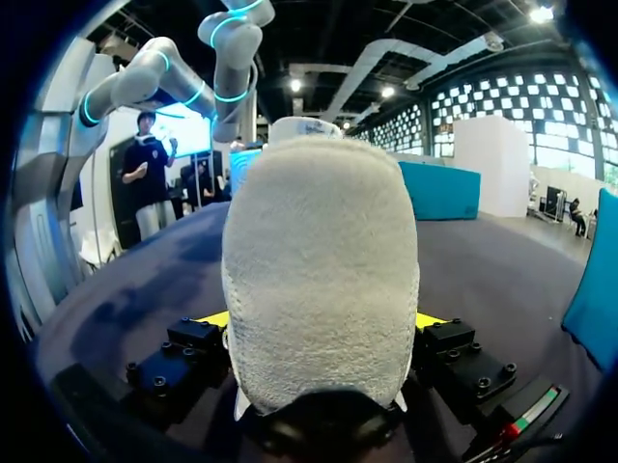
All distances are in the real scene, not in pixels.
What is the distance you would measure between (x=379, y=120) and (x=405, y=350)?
27.229 feet

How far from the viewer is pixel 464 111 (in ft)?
11.887

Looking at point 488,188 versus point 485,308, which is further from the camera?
point 488,188

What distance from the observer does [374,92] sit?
5.435 metres

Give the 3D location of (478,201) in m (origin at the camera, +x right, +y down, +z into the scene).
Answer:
(0.467, -0.107, 0.470)

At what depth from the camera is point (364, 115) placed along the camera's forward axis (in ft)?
21.277

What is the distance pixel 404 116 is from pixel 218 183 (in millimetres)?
6227

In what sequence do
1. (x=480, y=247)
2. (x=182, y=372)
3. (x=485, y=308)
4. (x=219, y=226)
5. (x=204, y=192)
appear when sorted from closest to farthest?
(x=182, y=372), (x=485, y=308), (x=480, y=247), (x=219, y=226), (x=204, y=192)

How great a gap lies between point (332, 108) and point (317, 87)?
3.424 feet

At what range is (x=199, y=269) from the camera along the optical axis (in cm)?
24.0

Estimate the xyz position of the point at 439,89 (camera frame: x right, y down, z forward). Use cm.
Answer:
(352.7, -444.3, 411.5)

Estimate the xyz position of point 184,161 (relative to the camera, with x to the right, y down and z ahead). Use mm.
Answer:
(-2928, -1609, 3391)

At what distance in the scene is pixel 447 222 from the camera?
1.440 ft

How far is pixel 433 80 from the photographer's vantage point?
13.158ft

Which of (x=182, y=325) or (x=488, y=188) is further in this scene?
(x=488, y=188)

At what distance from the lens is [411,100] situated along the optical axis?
5.301m

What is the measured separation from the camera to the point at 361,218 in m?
0.054

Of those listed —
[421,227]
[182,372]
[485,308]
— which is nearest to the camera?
[182,372]

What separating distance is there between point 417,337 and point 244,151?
11.238 ft

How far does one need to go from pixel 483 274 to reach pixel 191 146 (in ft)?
7.589

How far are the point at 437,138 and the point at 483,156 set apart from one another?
1.795 m

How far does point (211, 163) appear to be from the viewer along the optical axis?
146.67 inches

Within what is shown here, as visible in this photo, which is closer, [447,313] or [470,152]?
[447,313]
